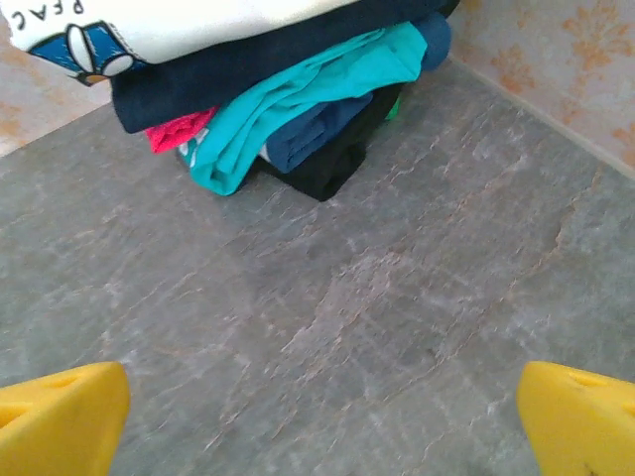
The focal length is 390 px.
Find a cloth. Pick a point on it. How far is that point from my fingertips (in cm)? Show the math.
Where the fingertips would meet: pixel (323, 380), depth ≈ 9.3 cm
Cloth: pixel (380, 59), depth ≈ 25.5 cm
Forward = object depth - fingertip depth = 25.5 - 9.3 = 16.2 cm
Right of the fingertips ≈ 3.9 cm
Down from the fingertips ≈ -15.1 cm
Total distance = √(forward² + right² + down²) = √(16.2² + 3.9² + (-15.1)²) = 22.5 cm
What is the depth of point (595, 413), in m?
0.069
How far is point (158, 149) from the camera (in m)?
0.298
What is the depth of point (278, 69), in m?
0.252
